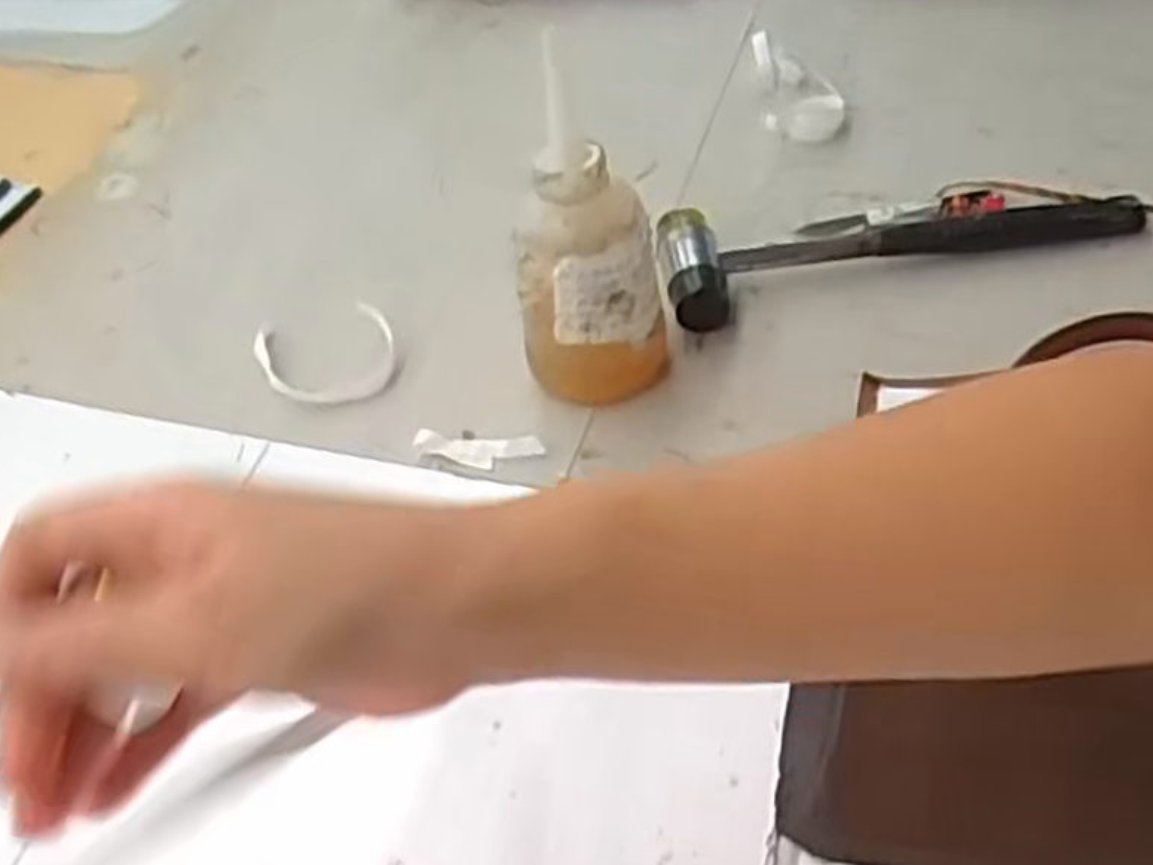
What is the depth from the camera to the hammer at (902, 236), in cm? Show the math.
Edges: (655, 251), (1148, 223)
Actual size parallel to the image plane ~ 24.7 cm
Apparent size = sqrt((1148 - 655)**2 + (251 - 223)**2) = 494 px
Focal length ~ 1160 px
Distance from the camera = focal length * actual size / apparent size = 1160 * 24.7 / 494 = 58.0 cm
